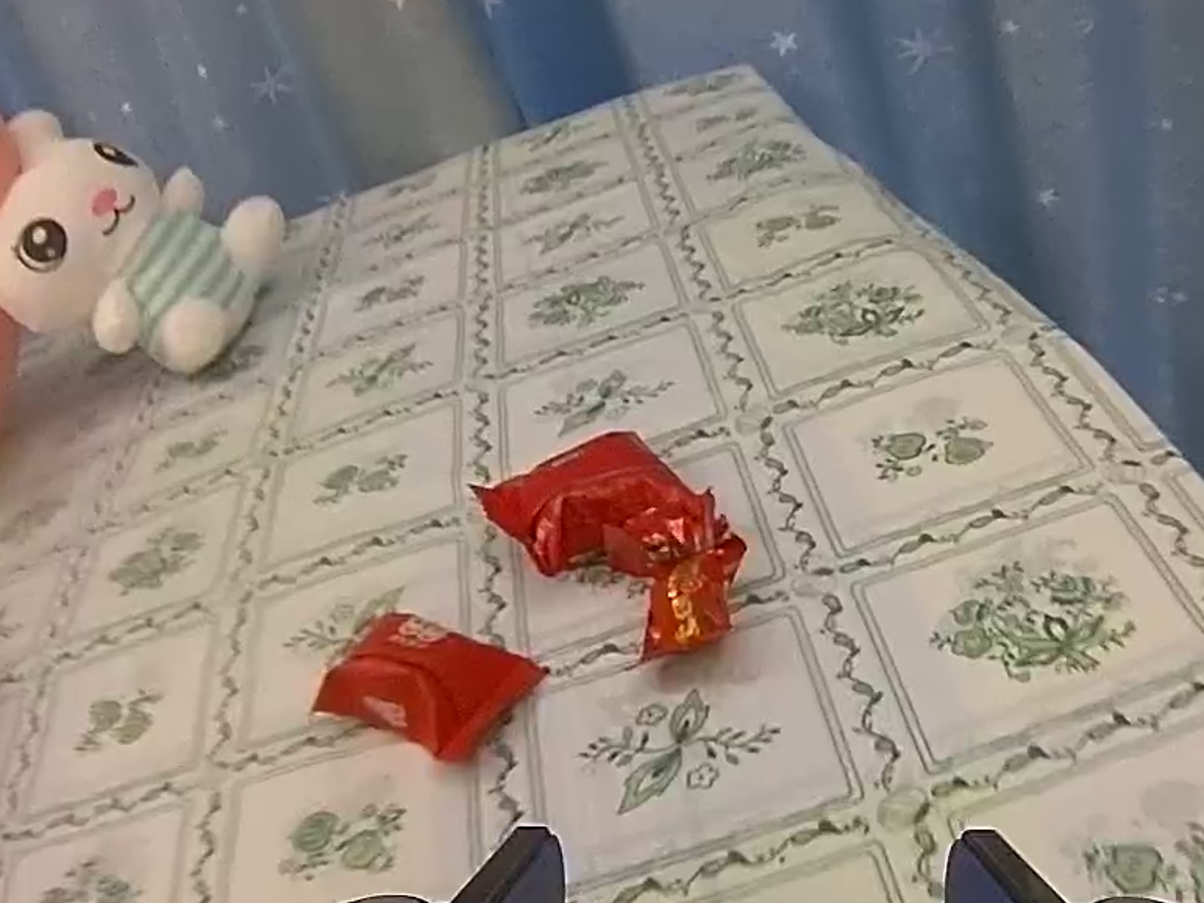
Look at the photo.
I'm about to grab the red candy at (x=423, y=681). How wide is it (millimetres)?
~34 millimetres
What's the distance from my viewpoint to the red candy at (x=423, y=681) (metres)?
~0.326 metres
